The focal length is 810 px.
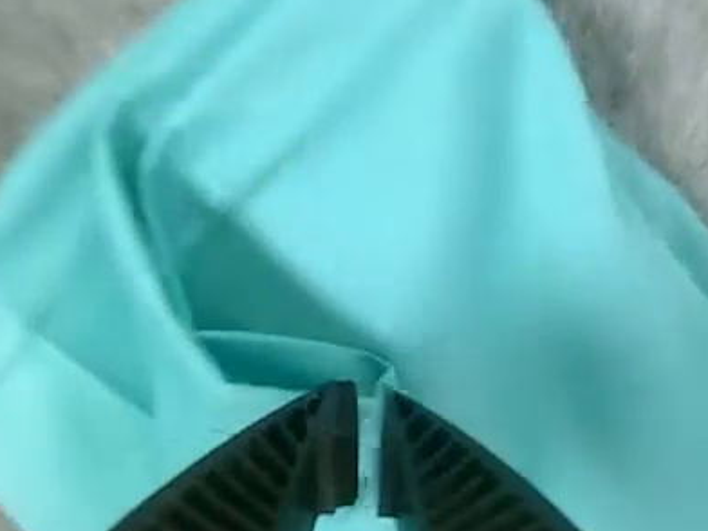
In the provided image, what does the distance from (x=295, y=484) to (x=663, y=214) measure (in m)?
0.100

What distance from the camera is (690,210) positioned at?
0.550ft

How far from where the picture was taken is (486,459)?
0.364 feet

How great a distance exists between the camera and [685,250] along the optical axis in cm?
16.7

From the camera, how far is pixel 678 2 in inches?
6.29

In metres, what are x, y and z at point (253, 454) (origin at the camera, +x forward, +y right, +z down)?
(0.113, -0.014, 0.026)

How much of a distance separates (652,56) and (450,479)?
0.334ft

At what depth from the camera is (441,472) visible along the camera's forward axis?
109 millimetres

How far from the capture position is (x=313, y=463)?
4.56 inches

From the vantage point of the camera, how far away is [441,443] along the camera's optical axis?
0.383 ft

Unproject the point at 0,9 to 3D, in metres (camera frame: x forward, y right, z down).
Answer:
(0.161, -0.067, -0.049)

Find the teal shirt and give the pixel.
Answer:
(430, 168)

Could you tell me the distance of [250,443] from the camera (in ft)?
0.374
